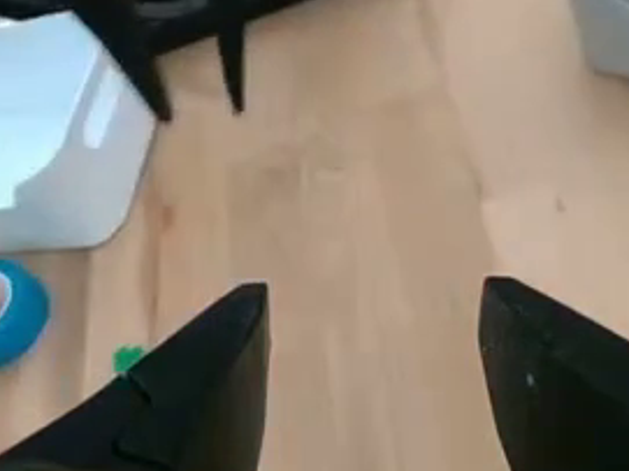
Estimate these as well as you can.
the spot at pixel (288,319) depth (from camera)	15.7 in.
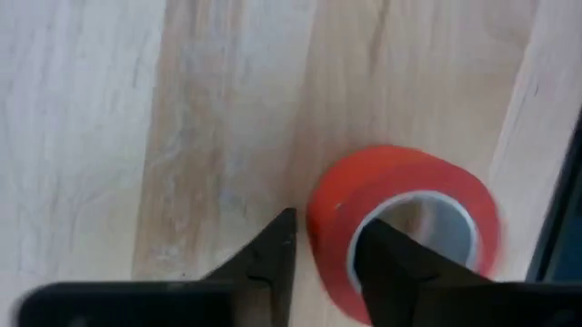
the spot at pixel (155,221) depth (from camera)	3.6 in.
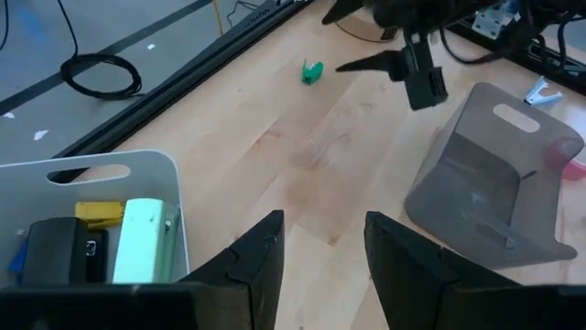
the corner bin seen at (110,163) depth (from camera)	9.2 in.
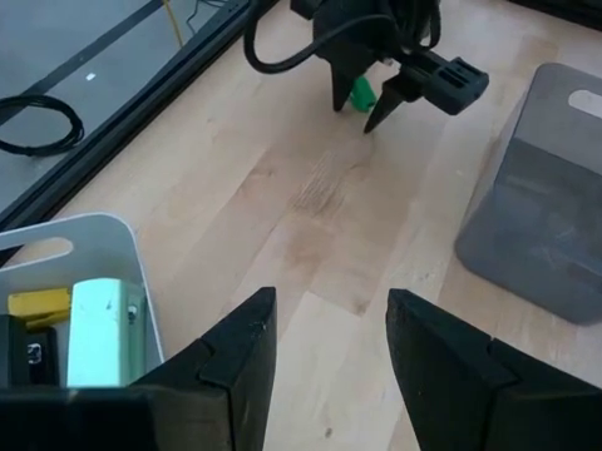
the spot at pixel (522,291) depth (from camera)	12.5 in.
